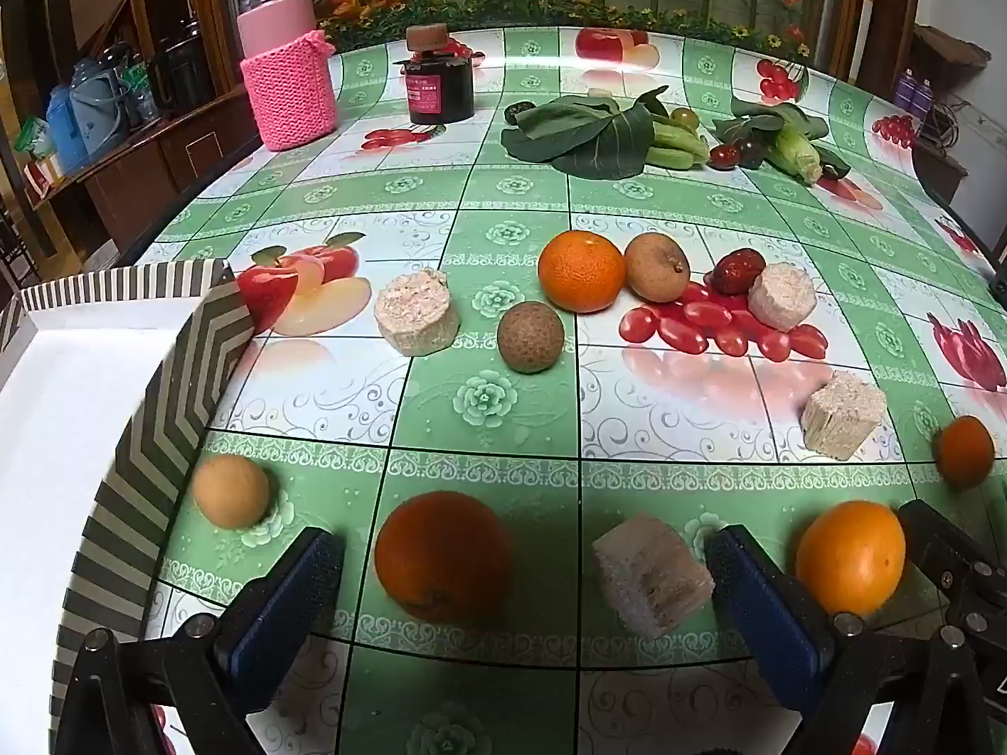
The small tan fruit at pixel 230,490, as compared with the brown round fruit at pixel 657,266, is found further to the left in the image.
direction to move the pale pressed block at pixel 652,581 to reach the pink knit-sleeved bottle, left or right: left
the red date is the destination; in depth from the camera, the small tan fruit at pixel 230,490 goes farther
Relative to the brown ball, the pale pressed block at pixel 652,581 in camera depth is closer.
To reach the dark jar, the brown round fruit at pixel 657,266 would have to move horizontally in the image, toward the left.
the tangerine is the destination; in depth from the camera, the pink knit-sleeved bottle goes closer
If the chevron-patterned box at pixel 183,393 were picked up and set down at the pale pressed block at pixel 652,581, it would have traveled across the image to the right.
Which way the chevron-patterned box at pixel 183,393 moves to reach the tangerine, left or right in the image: right.
